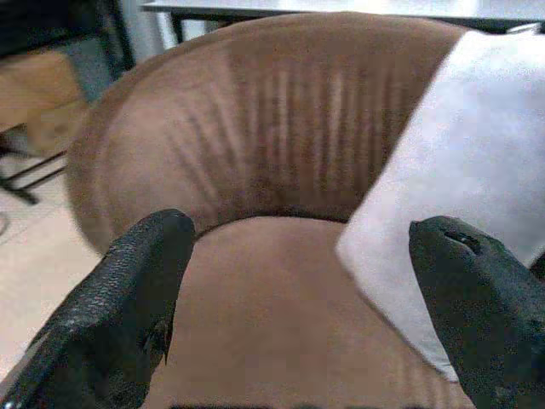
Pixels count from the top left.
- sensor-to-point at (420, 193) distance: 18.0 in
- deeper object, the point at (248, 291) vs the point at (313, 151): The point at (313, 151)
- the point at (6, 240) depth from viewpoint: 50.1 in
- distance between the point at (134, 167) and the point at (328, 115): 13.9 in
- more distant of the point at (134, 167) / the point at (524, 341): The point at (134, 167)
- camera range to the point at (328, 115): 25.2 in
